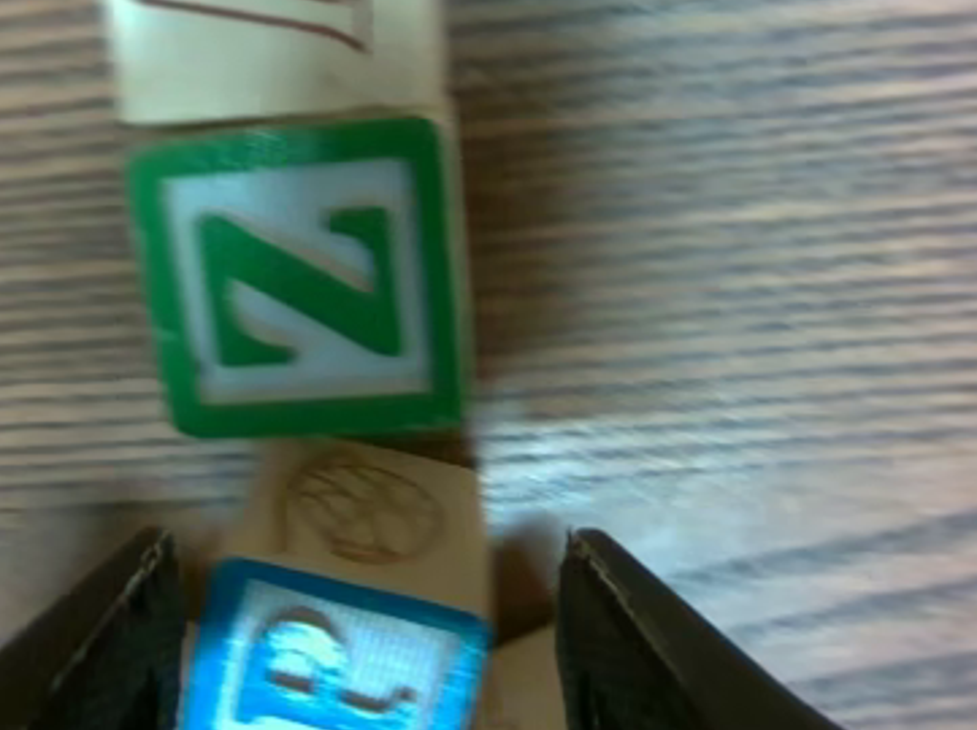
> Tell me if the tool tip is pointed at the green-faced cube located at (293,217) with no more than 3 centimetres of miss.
No.
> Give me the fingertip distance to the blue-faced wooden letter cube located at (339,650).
About 0.8 centimetres.
